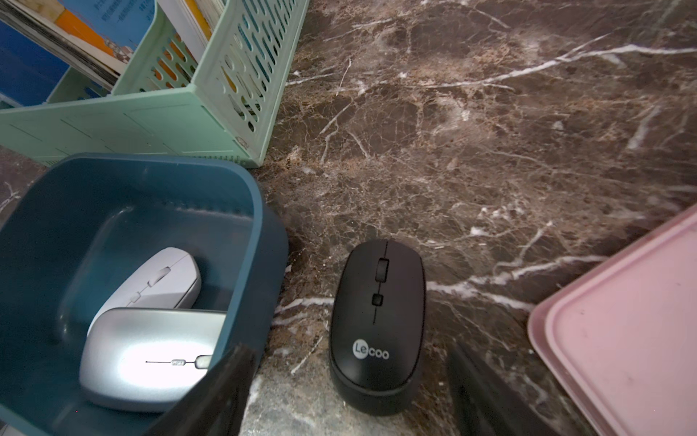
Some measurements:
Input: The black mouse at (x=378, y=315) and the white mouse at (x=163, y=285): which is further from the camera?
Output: The white mouse
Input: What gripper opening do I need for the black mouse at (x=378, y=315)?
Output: 55 mm
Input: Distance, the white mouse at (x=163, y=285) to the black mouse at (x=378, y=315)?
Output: 168 mm
